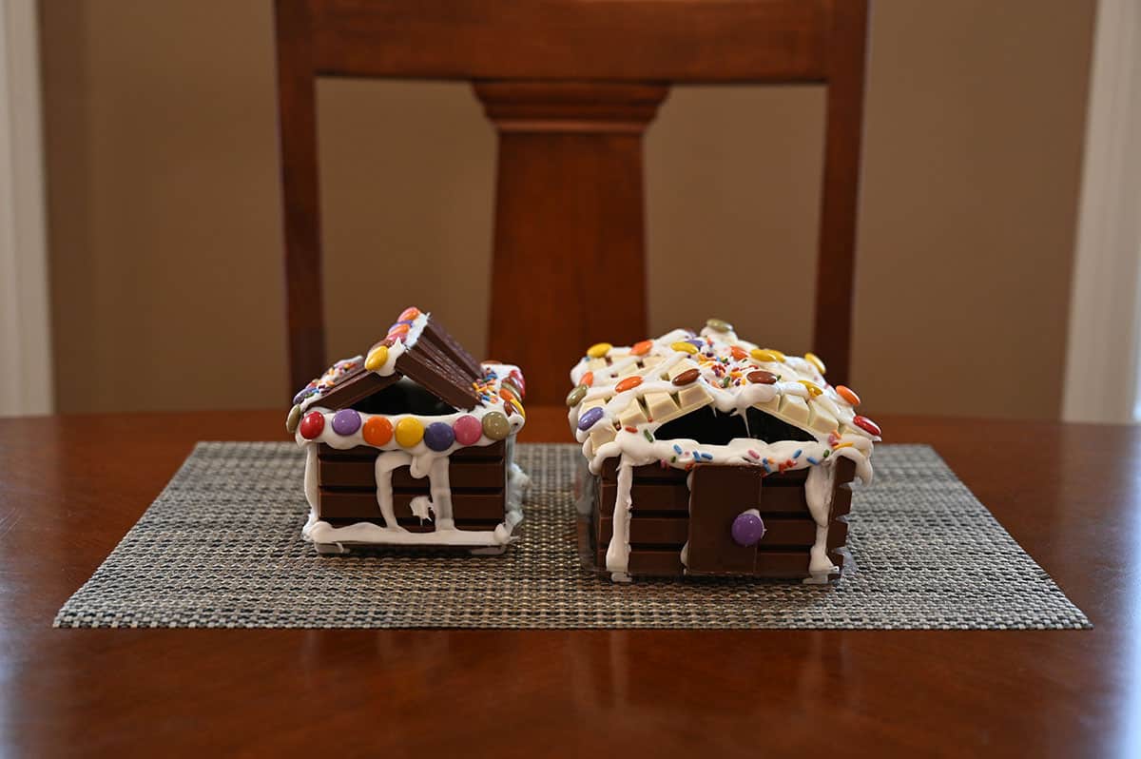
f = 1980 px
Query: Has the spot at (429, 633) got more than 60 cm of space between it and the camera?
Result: Yes
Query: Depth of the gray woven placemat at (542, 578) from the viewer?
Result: Approximately 92.4 cm
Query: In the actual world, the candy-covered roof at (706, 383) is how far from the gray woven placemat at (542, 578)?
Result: Approximately 11.9 cm
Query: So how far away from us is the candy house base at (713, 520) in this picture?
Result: Approximately 91.3 cm
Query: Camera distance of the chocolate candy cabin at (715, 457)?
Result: Approximately 90.7 cm
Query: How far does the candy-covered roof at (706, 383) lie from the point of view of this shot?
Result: Approximately 92.0 cm
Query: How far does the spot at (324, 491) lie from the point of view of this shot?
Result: Approximately 94.0 cm
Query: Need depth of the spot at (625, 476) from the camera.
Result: Approximately 91.3 cm
